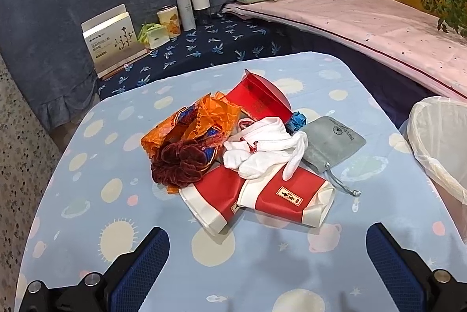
Input: If this photo were printed on clear film and viewed from the front, would the dark red scrunchie be on the right or left of the grey pouch?
Output: left
Input: To pass between the grey pouch and the orange wrapper without going around either, which side of the grey pouch should the fingers skim past, left or right?
Output: left
